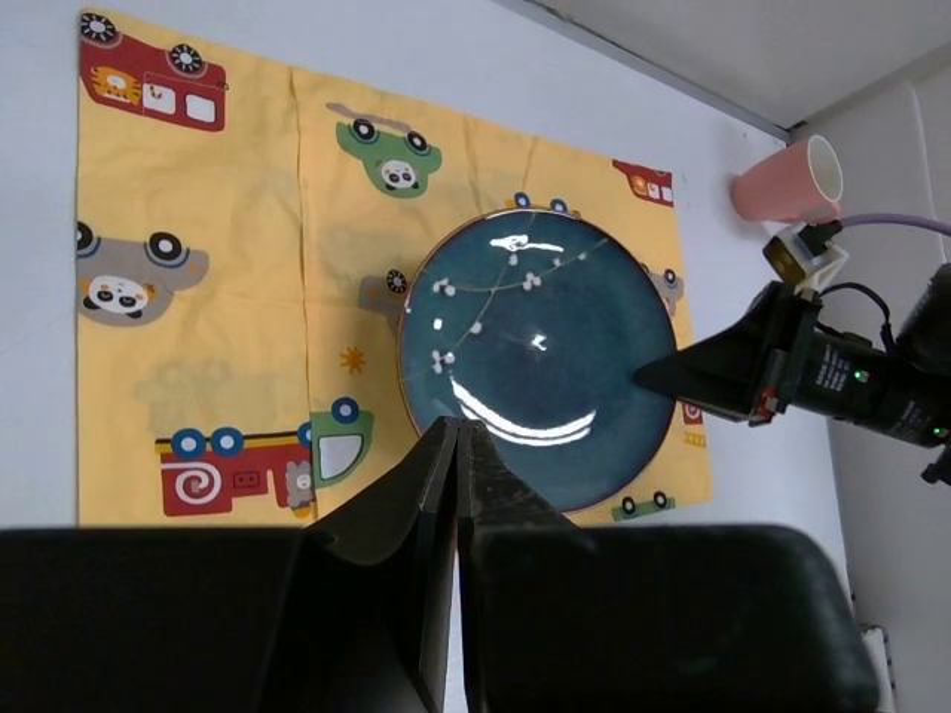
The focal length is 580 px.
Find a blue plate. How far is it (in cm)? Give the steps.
Pixel: (532, 320)
Opposite edges: (416, 278), (669, 420)
Apparent span = sqrt((669 - 416)**2 + (420 - 278)**2) = 290 px
Physical span ~ 21.6 cm
Depth = focal length * physical span / apparent span = 580 * 21.6 / 290 = 43.2 cm
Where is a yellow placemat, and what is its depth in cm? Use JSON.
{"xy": [265, 201], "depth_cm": 39.1}
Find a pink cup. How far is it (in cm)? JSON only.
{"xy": [794, 186], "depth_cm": 67.1}
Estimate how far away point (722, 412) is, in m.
0.426
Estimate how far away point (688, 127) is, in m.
0.711
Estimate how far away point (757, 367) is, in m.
0.406
